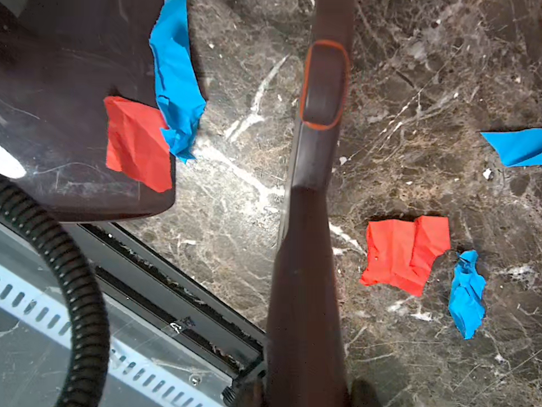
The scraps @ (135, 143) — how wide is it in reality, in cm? 4.3 cm
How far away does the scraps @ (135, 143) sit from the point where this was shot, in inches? 10.9 in
